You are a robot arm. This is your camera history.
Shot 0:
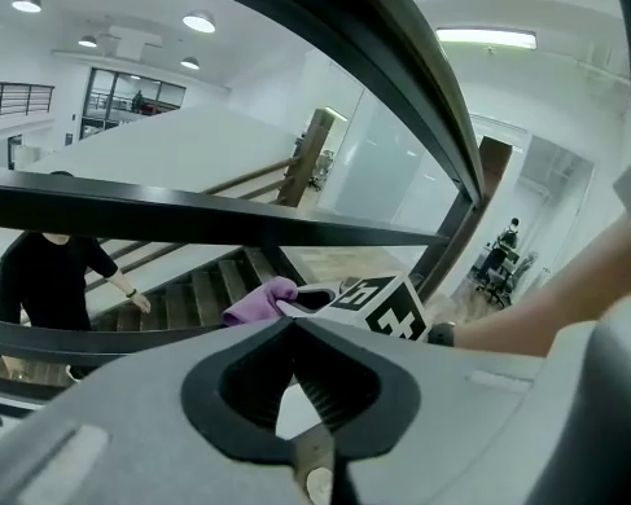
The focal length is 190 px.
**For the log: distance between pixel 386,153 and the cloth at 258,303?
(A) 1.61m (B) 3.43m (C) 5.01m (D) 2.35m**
(B) 3.43m

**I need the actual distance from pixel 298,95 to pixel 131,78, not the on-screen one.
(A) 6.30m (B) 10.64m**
(A) 6.30m

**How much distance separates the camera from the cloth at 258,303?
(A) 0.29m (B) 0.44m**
(A) 0.29m

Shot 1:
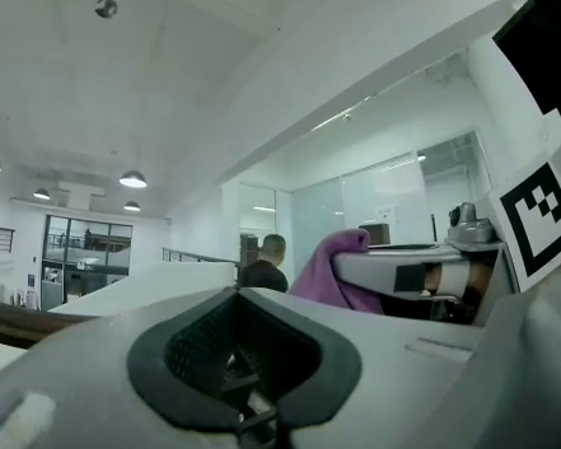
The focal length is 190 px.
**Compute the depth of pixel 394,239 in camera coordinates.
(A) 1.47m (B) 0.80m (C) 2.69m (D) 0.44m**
(C) 2.69m

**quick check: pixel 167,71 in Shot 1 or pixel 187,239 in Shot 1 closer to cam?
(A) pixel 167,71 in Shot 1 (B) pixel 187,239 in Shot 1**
(A) pixel 167,71 in Shot 1

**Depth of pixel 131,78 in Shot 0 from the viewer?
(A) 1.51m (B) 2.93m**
(B) 2.93m

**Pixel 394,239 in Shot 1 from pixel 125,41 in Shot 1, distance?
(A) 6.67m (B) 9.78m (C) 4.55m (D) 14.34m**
(C) 4.55m

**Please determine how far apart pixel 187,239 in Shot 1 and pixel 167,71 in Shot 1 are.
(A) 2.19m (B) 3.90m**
(B) 3.90m

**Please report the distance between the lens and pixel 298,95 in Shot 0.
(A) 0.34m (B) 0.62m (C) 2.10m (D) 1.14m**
(C) 2.10m

